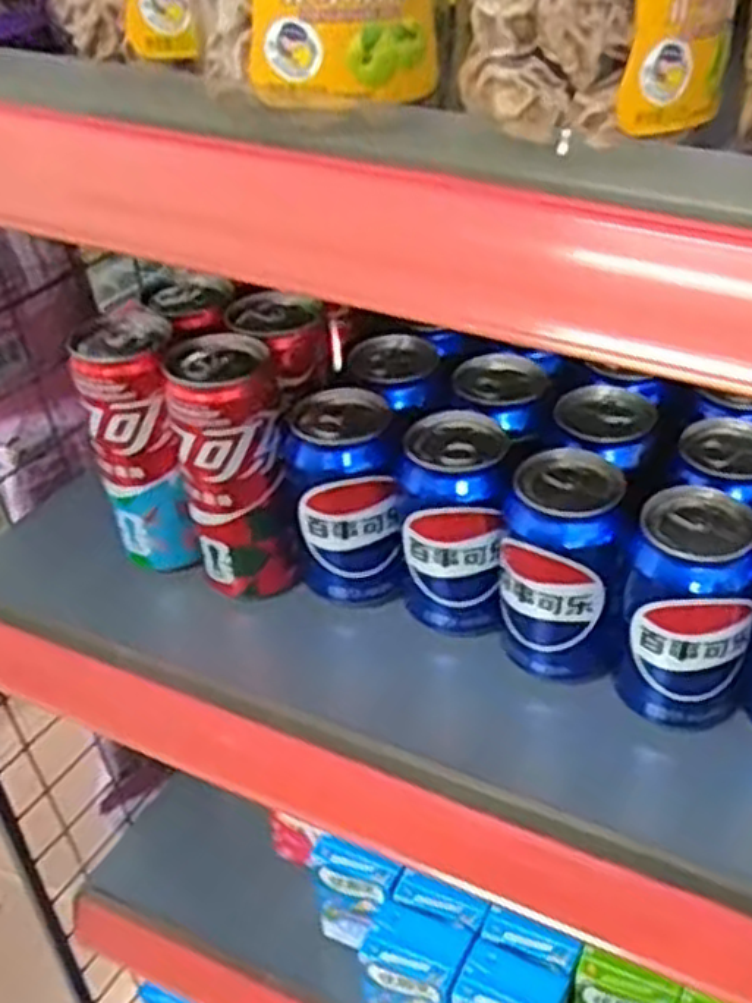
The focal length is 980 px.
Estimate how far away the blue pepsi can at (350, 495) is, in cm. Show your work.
Edge pixels: (339, 386), (346, 604)
Physical size ≈ 12.2 cm
Apparent size = sqrt((346 - 339)^2 + (604 - 386)^2) = 218 px
Distance from the camera = focal length * physical size / apparent size = 980 * 12.2 / 218 = 54.8 cm
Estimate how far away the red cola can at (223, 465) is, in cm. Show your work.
Edge pixels: (212, 333), (257, 599)
Physical size ≈ 14.9 cm
Apparent size = sqrt((257 - 212)^2 + (599 - 333)^2) = 270 px
Distance from the camera = focal length * physical size / apparent size = 980 * 14.9 / 270 = 54.1 cm
